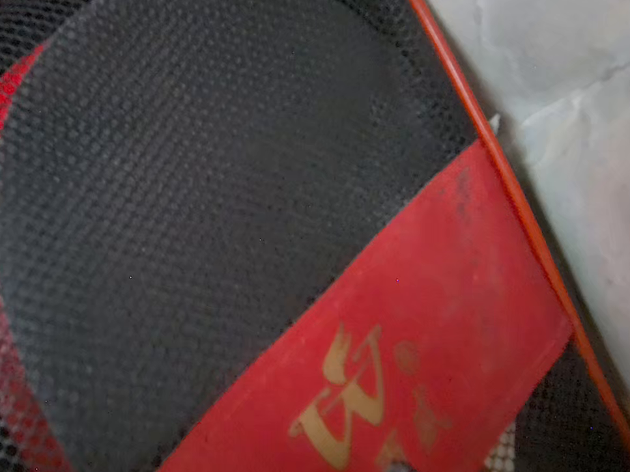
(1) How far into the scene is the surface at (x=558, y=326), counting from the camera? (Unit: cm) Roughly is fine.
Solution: Approximately 17 cm
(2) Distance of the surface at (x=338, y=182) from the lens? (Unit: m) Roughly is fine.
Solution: Approximately 0.14 m
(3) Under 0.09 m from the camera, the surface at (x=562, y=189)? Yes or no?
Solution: No
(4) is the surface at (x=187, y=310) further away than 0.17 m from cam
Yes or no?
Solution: No
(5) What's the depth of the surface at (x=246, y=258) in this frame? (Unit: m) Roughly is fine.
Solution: Approximately 0.11 m
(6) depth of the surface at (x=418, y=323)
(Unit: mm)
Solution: Approximately 140 mm
